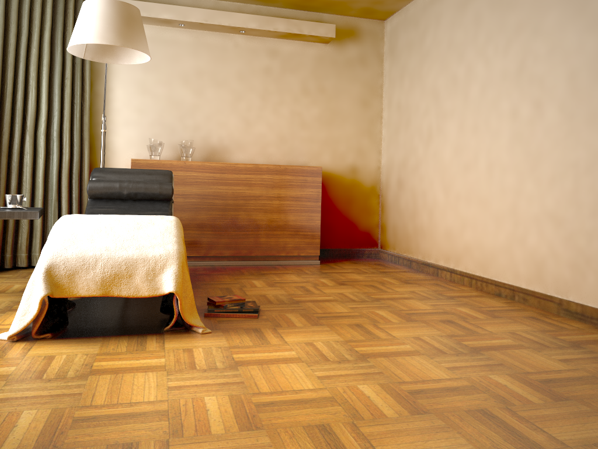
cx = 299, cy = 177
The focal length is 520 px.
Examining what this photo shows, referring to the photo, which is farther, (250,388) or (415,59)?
(415,59)

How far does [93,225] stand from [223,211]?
2.01 meters

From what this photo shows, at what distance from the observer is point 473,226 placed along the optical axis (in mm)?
3786

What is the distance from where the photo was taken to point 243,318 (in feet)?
8.76

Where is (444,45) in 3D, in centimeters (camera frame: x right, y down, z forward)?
(120, -109, 426)

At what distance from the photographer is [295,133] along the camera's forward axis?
5.13m

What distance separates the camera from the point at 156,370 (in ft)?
6.13

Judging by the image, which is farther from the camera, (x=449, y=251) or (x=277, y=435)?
(x=449, y=251)

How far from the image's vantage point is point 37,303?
2.15 metres

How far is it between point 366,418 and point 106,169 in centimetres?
286

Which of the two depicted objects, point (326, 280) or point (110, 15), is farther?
point (326, 280)

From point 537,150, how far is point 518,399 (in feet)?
6.17

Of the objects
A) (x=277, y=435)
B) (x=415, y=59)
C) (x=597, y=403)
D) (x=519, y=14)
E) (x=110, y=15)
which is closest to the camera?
(x=277, y=435)

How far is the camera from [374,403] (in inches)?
64.2

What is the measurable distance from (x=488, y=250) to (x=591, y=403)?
1.97 meters

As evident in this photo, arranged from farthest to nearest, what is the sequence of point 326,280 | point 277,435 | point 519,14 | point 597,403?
point 326,280 > point 519,14 > point 597,403 > point 277,435

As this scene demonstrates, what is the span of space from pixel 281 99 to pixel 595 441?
4095mm

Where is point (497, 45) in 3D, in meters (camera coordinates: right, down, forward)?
(1.38, -0.92, 3.59)

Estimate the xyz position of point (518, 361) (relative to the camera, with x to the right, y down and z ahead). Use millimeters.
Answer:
(889, 743, 2091)

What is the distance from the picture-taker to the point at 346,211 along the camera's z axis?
526 centimetres

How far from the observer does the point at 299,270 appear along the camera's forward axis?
4.35 metres

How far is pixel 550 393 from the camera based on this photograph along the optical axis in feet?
5.78

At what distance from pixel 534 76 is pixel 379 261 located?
2466 millimetres
